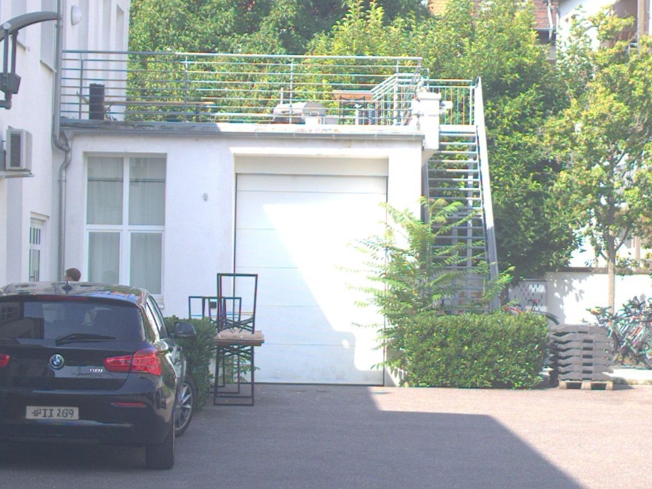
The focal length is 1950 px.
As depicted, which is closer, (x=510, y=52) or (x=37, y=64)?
(x=37, y=64)

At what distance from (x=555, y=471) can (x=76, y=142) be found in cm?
1665

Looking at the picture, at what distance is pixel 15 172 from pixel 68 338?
422 inches

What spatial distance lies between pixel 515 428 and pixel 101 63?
1774cm

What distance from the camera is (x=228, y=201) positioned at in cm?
3080

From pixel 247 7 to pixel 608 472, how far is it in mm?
45551

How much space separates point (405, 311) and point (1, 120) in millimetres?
8157

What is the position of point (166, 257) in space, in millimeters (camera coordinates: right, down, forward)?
(-2564, 197, 31534)

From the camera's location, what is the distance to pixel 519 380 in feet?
94.8

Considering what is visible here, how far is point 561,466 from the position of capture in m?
16.1

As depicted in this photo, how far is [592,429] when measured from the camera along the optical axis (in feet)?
66.1

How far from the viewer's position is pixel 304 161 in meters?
31.4

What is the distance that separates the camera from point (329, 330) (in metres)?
31.5

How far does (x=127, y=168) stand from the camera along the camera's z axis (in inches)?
1239

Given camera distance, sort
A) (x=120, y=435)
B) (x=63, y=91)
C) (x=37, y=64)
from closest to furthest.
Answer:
(x=120, y=435) < (x=37, y=64) < (x=63, y=91)

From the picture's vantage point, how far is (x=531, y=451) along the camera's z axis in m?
17.5

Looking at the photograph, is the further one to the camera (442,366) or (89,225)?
(89,225)

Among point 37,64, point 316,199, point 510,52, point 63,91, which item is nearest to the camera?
point 37,64

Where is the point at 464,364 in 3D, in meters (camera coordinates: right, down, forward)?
(2.04, 1.75, 28.71)

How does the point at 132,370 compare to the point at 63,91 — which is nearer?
the point at 132,370

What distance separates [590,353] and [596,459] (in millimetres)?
12487

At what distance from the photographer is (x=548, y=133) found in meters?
41.8

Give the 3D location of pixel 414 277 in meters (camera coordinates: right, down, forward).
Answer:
(1.37, 0.50, 30.29)
